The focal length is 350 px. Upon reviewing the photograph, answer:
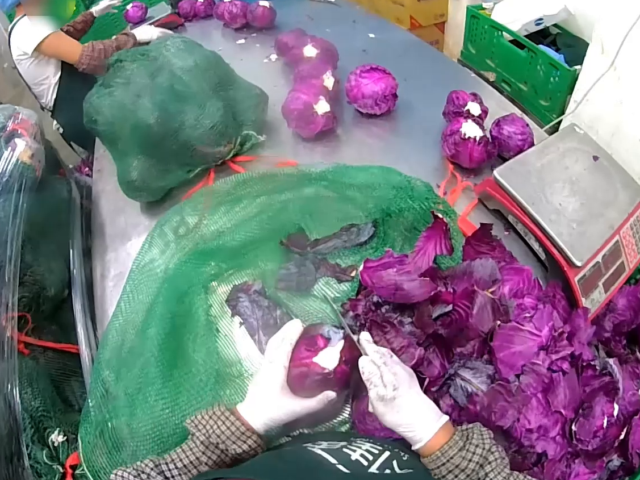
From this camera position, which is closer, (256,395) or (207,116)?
(256,395)

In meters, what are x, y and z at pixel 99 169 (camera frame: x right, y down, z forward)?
(-0.664, -0.214, 0.882)

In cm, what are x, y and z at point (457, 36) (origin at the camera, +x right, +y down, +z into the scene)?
(91.4, -133.0, 187.5)

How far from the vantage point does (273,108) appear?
86.9 cm

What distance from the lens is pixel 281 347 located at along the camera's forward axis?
422 mm

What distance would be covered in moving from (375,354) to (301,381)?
9.6 centimetres

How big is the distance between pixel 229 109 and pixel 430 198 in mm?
472

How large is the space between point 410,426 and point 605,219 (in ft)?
1.592

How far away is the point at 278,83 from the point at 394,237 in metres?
0.630

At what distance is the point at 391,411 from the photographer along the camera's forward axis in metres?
0.340

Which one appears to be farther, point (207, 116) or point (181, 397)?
point (207, 116)

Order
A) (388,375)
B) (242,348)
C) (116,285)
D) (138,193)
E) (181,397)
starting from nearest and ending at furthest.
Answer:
(388,375)
(181,397)
(242,348)
(116,285)
(138,193)

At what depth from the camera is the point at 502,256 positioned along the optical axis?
0.528m

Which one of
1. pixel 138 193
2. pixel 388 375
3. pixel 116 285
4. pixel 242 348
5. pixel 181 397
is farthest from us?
pixel 138 193

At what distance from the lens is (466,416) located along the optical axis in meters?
0.406

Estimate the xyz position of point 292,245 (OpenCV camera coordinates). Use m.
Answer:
(-0.049, 0.010, 0.617)

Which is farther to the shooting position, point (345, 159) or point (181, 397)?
point (345, 159)

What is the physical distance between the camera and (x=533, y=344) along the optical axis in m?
0.433

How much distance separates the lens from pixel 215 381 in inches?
18.29

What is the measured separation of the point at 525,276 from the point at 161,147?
72.9cm

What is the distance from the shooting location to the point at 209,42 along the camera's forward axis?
3.995ft

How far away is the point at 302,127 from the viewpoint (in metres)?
0.726

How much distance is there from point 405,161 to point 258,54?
2.285ft
